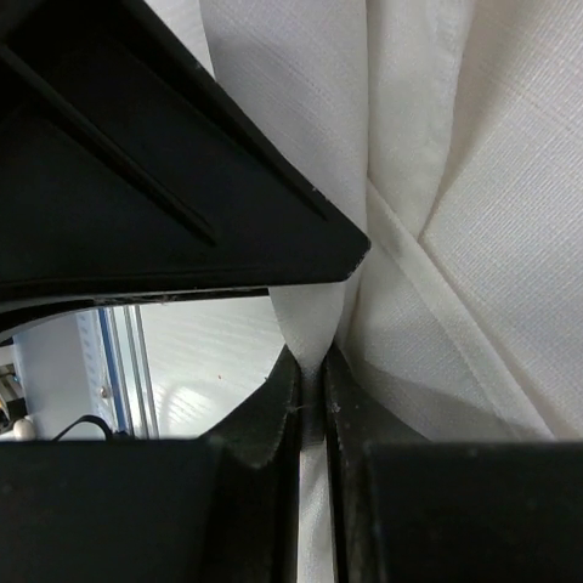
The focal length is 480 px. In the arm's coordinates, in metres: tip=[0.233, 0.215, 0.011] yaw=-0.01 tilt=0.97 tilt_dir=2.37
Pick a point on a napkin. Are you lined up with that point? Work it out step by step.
Napkin: at (541, 182)
Where the gripper would land if lowered vertically: (334, 350)
Offset right in the image ≈ 0.061 m
Offset up in the image ≈ 0.055 m
Image right, in the arm's axes = (cos(yaw), sin(yaw)) = (cos(-0.01), sin(-0.01)) = (1.000, -0.010)
Image up, in the arm's axes = (-sin(yaw), cos(yaw)) = (0.010, 1.000)
Move = offset right * image right + offset up * image up = 0.061 * (1.000, -0.010) + 0.055 * (0.010, 1.000) = (0.062, 0.054) m
New position = tip + move = (0.233, 0.215) + (0.062, 0.054) = (0.295, 0.269) m
Distance to move = sqrt(0.062^2 + 0.054^2) = 0.082 m
Lined up (within 0.02 m)? 0.082 >= 0.02, so no
